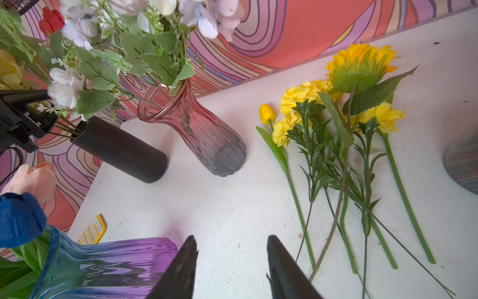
Question: Suppose the picture is mirrored left-to-right. Is the purple vase at <109, 261> then to the left or right of the yellow flowers at <297, 96>?
Answer: right

Question: After a horizontal flip of this photo, the purple vase at <109, 261> would be on which side of the gripper: left or right?
Answer: right

